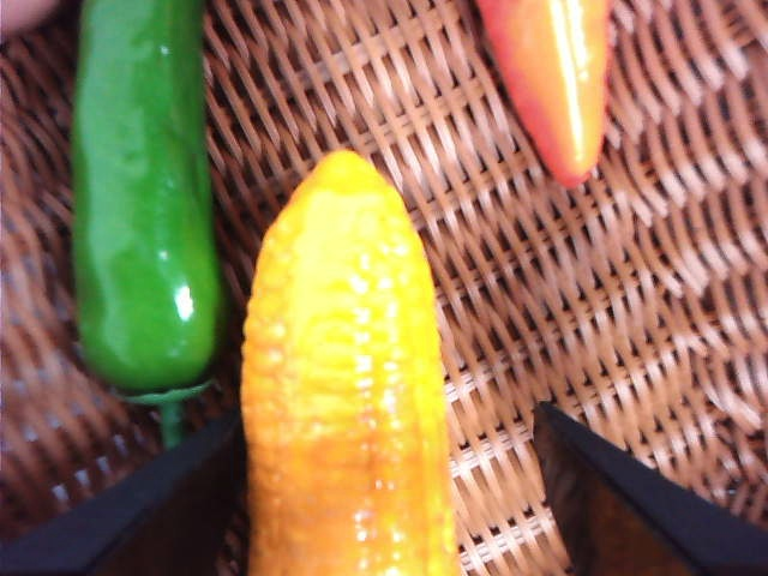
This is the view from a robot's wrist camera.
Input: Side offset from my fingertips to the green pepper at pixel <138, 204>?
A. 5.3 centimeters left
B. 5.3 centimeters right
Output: A
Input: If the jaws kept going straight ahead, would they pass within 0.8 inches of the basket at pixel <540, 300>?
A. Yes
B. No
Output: B
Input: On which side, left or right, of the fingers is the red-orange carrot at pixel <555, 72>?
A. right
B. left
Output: A
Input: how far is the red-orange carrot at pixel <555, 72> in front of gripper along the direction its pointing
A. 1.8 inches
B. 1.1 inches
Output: B
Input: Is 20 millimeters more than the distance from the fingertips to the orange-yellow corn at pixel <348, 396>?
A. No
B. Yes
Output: A
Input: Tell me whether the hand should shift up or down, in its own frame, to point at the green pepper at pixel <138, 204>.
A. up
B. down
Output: A
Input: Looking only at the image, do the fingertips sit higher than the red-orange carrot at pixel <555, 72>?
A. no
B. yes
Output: A
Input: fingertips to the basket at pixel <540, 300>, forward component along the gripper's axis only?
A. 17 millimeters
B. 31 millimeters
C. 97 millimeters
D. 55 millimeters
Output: B
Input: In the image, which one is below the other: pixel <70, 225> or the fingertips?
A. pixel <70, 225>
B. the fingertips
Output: B
